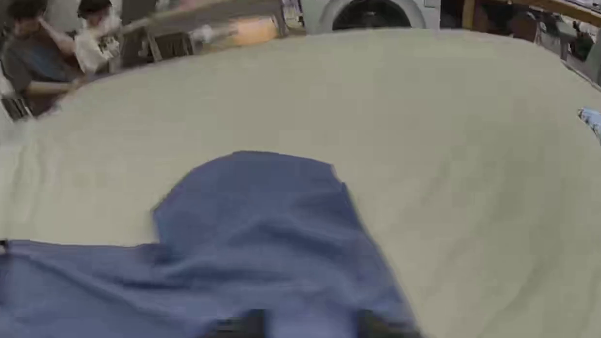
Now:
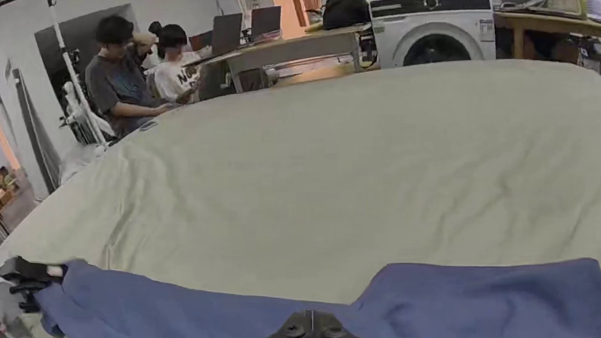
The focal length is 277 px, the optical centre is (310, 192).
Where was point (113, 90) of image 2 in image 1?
[27, 69]
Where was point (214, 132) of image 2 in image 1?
[93, 129]
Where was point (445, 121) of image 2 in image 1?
[332, 123]
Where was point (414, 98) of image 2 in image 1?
[311, 82]
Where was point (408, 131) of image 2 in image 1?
[275, 142]
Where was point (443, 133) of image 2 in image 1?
[319, 148]
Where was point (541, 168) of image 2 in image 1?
[449, 227]
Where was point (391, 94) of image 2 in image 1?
[286, 75]
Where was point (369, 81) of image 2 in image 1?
[275, 53]
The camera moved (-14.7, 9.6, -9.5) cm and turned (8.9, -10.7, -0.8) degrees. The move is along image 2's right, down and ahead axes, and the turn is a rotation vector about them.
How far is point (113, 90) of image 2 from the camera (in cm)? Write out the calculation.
Same point in image 1: (27, 69)
Lens distortion: too large to triangulate
Depth by eye ≈ 130.1 cm
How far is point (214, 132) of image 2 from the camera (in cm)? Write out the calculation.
Same point in image 1: (93, 129)
Lens distortion: too large to triangulate
Depth by eye ≈ 72.2 cm
